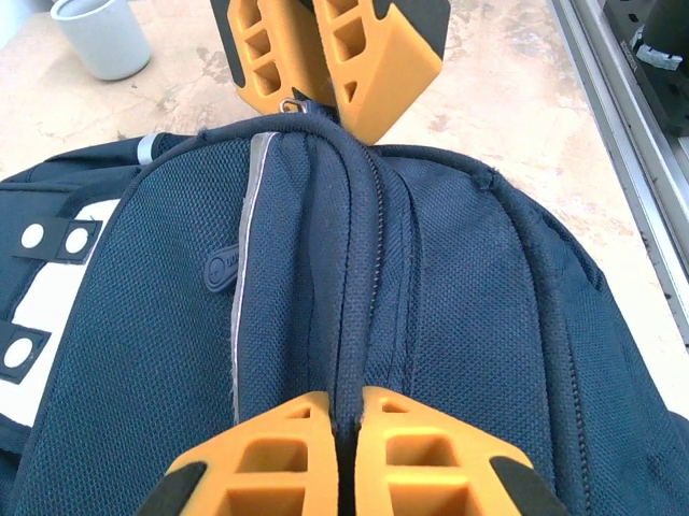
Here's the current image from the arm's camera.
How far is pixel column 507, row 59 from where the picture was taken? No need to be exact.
Estimated at 40 cm.
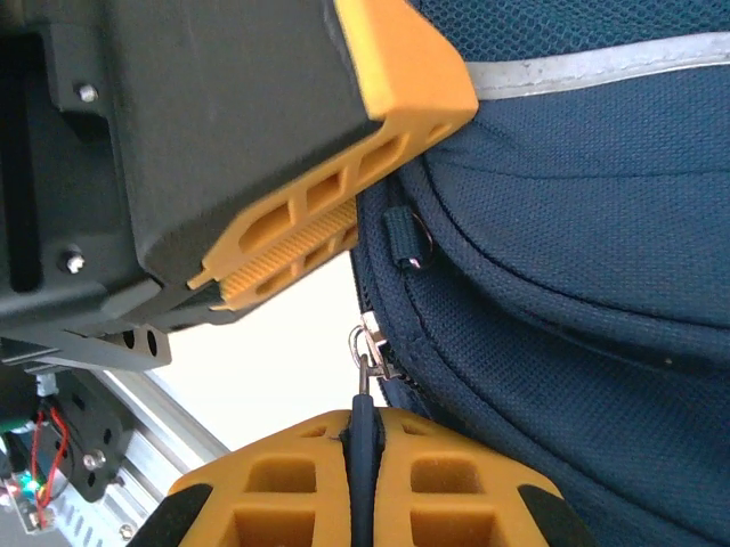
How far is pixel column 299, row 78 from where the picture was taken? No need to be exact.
Estimated at 6 cm.
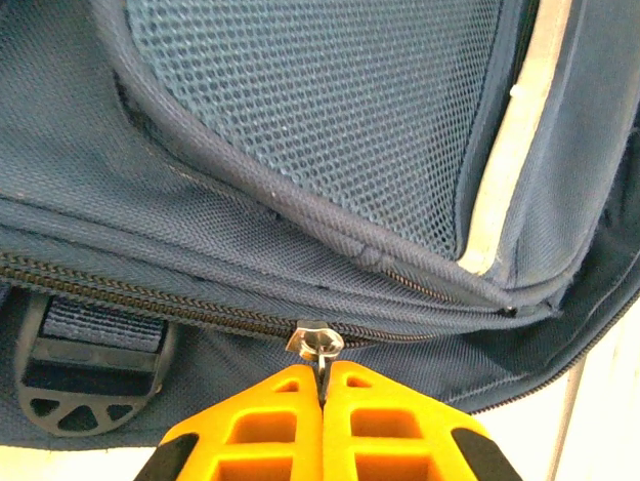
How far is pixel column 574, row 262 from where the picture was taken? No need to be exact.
Estimated at 12 cm.
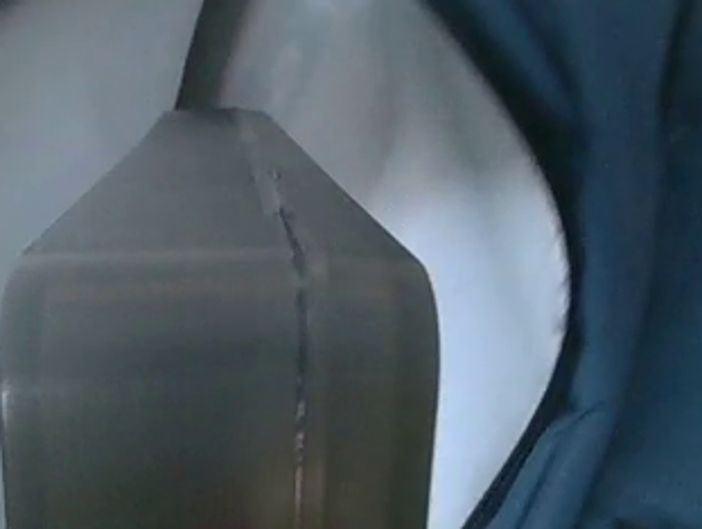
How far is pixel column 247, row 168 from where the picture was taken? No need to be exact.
Estimated at 9 cm.
